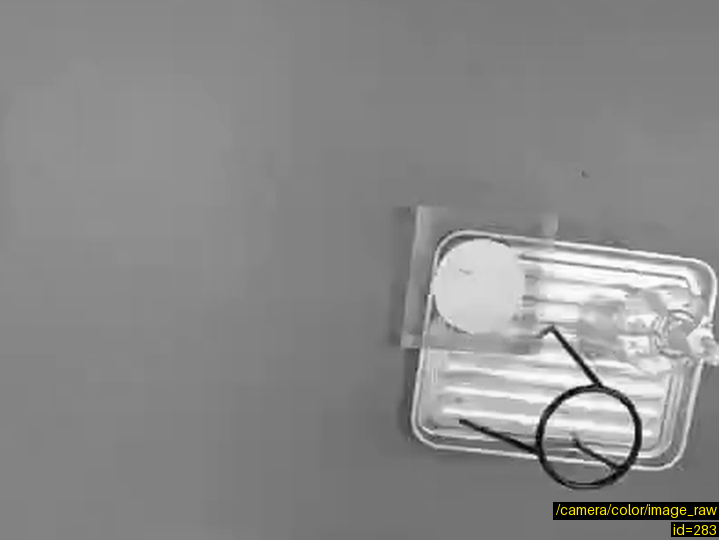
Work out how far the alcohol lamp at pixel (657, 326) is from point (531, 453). They're about 16.2 cm apart.
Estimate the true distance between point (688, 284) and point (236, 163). Just about 42.1 cm.
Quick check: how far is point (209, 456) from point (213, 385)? Around 6.8 cm.
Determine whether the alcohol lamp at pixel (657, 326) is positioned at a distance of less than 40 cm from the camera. no
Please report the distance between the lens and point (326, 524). Depth: 65.6 cm.
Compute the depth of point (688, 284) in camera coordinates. Roughly 67.0 cm.
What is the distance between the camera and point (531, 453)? It's about 66.3 cm away.
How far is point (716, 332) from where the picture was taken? I'd estimate 67.9 cm.
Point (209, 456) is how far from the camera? Maybe 64.2 cm.
